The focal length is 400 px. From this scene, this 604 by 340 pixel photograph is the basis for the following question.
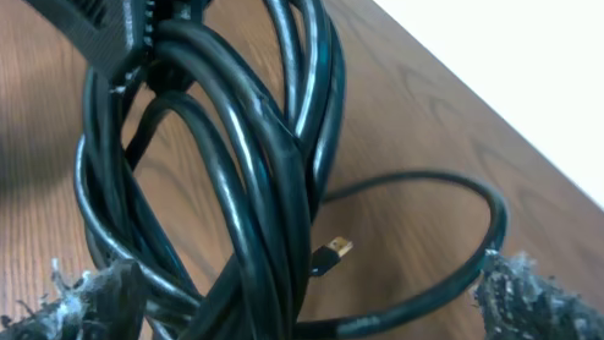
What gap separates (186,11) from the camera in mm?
115

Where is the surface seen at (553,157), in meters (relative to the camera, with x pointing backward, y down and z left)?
(-0.617, -0.020, -0.396)

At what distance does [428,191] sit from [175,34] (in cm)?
47.9

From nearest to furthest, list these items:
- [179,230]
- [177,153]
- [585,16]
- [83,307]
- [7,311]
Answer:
[83,307], [7,311], [179,230], [177,153], [585,16]

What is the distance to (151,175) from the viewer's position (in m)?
0.467

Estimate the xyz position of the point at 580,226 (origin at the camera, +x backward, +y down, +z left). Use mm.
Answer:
(-538, 78, -381)

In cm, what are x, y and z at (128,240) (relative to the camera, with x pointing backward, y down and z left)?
(-12.2, 2.2, 5.3)

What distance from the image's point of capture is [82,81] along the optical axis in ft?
1.796

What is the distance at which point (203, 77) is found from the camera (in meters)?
0.094

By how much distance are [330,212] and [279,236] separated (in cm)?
39.4

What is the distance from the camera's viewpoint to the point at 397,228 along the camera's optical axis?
1.581ft

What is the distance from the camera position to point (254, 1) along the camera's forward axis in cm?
77.6

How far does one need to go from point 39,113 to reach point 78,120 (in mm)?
49

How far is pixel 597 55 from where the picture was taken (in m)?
0.528

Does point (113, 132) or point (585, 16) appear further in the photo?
point (585, 16)

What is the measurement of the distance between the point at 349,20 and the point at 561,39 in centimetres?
38.4

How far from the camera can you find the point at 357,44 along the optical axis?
0.739 m

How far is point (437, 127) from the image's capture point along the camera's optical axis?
24.50 inches

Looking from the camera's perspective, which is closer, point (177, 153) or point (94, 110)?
point (94, 110)

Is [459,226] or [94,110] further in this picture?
[459,226]

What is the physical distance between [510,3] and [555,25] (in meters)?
0.082

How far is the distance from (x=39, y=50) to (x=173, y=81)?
0.599 m

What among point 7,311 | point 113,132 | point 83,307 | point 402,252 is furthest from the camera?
point 402,252
